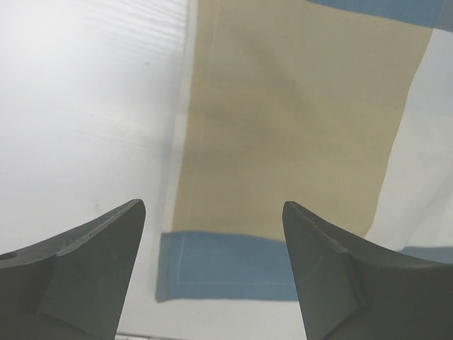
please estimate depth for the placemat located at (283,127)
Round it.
23 cm or so.
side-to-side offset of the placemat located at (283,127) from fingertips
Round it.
5 cm to the right, approximately.
